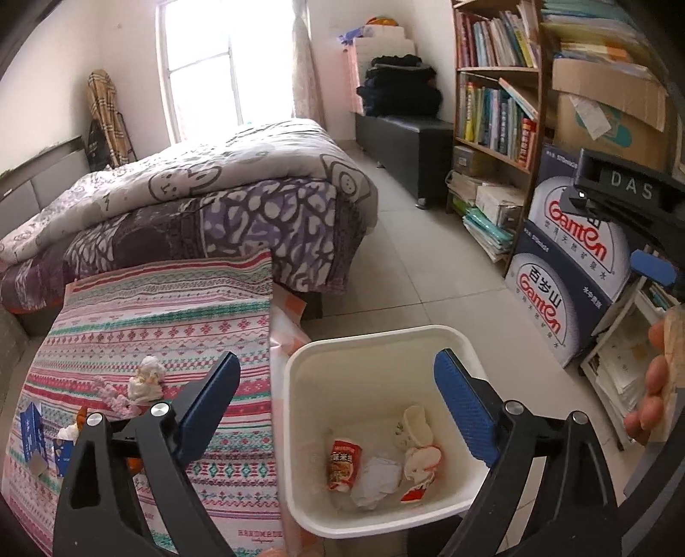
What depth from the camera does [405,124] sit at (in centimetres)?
106.5

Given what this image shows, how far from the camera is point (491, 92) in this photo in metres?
0.633

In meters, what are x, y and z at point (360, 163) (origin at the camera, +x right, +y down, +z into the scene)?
(0.167, -0.893, 1.819)

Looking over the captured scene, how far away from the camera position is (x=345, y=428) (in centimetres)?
42.9

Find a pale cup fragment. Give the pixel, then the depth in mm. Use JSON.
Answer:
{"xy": [413, 423], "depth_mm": 411}

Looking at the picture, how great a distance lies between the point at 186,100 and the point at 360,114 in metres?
1.730

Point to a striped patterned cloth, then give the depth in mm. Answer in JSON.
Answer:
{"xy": [163, 325], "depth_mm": 337}

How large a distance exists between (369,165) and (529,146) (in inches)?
54.47

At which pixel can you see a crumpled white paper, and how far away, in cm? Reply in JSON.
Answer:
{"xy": [376, 475], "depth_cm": 34.6}

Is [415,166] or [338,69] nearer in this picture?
[415,166]

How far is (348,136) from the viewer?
221.5 centimetres

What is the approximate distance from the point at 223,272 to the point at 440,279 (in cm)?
63.7

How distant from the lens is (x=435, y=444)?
1.247 feet

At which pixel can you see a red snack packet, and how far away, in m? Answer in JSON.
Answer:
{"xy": [343, 464], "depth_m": 0.374}

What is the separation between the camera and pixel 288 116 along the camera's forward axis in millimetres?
2097

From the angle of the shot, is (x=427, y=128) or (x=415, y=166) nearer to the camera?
(x=427, y=128)

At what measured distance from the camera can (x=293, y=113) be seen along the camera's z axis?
1.987 m

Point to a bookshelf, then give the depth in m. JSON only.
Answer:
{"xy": [492, 108], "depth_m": 0.664}

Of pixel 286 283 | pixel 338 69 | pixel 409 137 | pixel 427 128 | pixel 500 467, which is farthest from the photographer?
pixel 338 69

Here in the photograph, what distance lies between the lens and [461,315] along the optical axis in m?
0.675

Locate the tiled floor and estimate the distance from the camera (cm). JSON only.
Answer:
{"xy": [402, 266], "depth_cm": 85.8}

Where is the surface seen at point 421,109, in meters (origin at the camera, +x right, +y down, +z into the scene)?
(0.529, -1.102, 1.343)

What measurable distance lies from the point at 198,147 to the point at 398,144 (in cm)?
100.8
